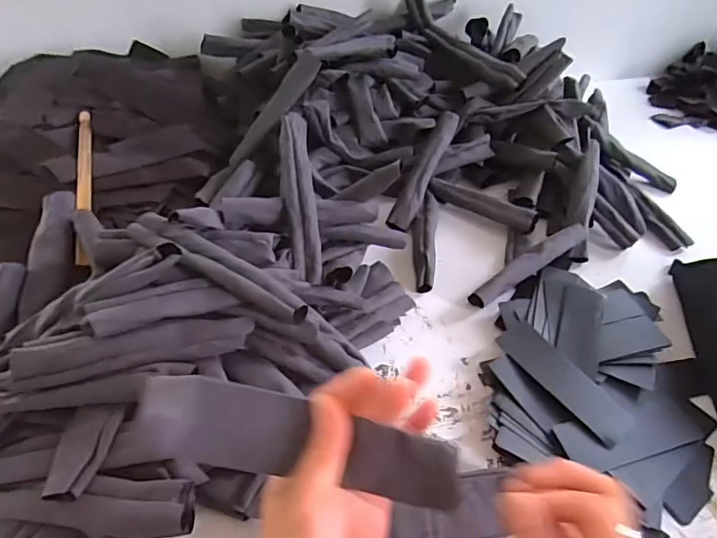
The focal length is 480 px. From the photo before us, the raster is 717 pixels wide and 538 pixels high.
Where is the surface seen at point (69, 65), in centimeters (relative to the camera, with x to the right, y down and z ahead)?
(-41.7, -29.6, 73.6)

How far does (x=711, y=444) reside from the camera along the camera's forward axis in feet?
1.508

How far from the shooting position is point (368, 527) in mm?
283

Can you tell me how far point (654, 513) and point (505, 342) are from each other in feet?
0.649

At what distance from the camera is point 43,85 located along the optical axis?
689mm

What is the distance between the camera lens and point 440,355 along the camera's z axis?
53.2 centimetres

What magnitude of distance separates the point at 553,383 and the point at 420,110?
19.17 inches

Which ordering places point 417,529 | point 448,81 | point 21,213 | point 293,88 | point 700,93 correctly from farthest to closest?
1. point 700,93
2. point 448,81
3. point 293,88
4. point 21,213
5. point 417,529

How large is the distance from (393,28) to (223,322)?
64.5 cm

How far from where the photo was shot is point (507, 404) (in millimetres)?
471

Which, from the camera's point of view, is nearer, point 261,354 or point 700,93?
point 261,354

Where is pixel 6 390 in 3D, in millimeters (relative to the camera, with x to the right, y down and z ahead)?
(-277, 96, 405)

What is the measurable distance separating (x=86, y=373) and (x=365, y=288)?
279mm

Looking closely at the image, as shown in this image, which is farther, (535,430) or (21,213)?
(21,213)

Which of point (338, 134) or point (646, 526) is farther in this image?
point (338, 134)

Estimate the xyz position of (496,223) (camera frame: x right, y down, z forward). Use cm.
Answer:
(19.7, -6.5, 67.6)

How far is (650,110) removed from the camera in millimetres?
960

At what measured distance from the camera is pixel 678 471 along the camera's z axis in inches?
17.02

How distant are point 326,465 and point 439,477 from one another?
64 millimetres

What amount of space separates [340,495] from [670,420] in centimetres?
38.3

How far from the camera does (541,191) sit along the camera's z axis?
0.699 metres

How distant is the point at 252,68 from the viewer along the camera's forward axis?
0.735 metres

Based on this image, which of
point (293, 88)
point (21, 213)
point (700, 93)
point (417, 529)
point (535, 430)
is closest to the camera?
point (417, 529)
